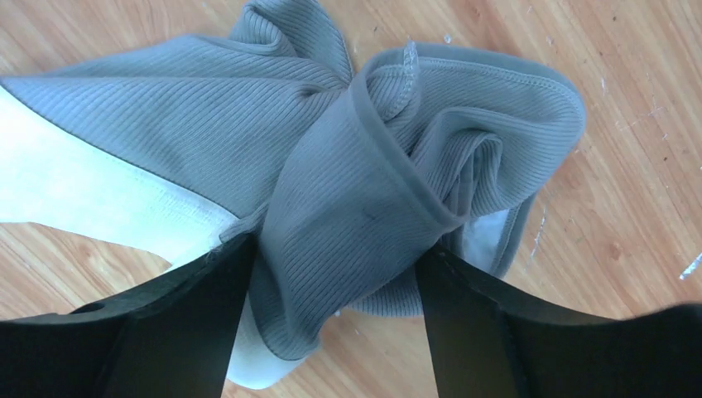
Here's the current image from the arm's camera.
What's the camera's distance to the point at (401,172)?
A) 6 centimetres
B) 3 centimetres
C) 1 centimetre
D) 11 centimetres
D

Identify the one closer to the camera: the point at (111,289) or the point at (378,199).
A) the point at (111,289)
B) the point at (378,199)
B

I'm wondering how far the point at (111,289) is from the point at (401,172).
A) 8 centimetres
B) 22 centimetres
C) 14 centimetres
C

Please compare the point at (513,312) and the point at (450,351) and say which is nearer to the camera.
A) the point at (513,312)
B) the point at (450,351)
A

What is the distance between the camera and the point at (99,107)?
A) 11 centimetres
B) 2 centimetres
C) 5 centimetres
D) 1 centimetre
A

